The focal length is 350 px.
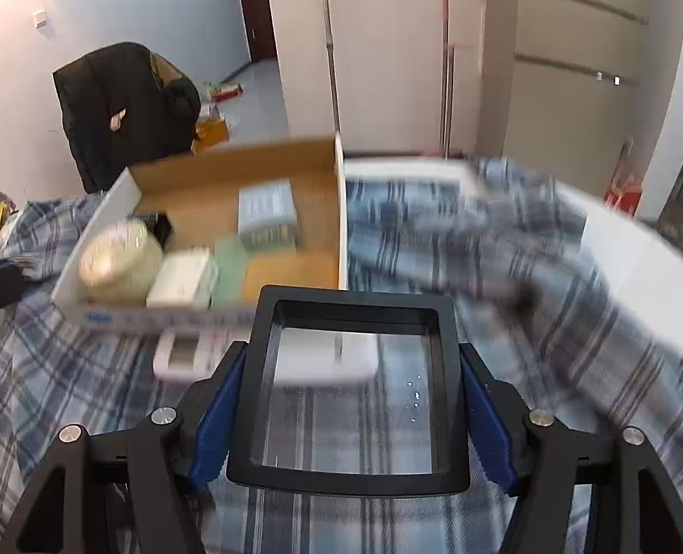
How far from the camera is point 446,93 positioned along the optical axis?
1185mm

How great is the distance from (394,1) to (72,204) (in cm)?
139.7

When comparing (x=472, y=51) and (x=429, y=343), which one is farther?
(x=472, y=51)

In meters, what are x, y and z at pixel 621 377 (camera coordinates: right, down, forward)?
(0.159, 0.061, 0.145)

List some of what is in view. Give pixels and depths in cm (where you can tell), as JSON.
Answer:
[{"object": "blue plaid cloth", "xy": [576, 332], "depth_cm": 17.2}, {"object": "white remote", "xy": [180, 354], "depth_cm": 20.4}, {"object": "round white table", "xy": [660, 287]}, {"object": "black-framed clear square case", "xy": [350, 298]}]

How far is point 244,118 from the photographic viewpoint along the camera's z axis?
2.349m

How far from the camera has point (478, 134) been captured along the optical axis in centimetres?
142.4

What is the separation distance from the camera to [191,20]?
228.1 cm

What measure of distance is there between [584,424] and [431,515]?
10.5cm

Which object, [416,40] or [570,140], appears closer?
[570,140]

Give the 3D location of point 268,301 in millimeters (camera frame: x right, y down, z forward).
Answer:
(-25, 9, 120)

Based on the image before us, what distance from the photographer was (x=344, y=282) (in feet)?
0.658

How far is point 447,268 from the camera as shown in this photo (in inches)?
9.38

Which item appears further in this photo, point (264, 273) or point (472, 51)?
point (472, 51)

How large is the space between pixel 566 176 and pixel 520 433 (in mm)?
1388

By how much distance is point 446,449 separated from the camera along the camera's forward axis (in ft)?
0.287

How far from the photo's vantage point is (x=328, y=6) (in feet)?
3.744

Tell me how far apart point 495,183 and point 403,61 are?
4.280ft
